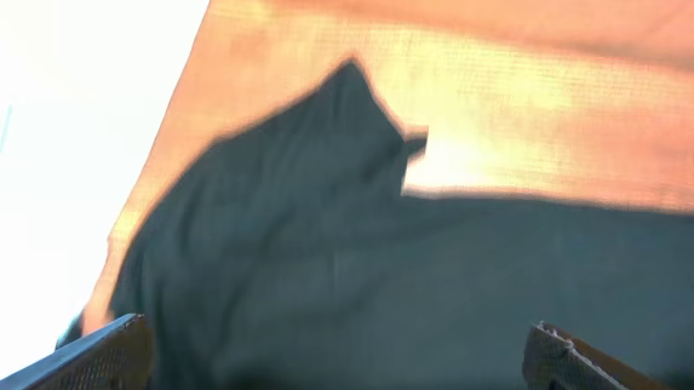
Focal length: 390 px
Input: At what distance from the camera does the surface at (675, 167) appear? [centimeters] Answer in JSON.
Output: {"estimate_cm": 44.3}
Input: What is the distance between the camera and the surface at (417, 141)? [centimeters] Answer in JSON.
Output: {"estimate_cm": 40.0}
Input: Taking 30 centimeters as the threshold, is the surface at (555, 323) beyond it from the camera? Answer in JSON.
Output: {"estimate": true}
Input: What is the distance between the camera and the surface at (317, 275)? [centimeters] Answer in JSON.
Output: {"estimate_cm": 34.8}
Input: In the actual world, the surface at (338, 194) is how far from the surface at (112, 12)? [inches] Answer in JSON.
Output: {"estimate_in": 10.8}
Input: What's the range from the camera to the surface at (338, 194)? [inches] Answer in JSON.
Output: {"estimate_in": 14.6}
